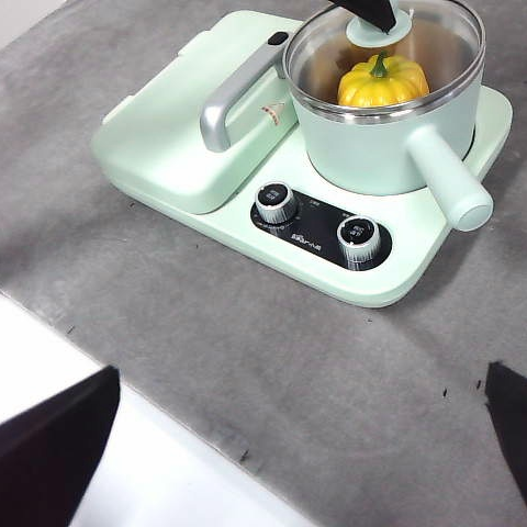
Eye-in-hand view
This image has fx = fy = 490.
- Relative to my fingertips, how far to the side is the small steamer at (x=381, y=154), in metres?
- 0.062 m right
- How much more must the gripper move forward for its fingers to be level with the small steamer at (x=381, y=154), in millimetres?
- ~285 mm
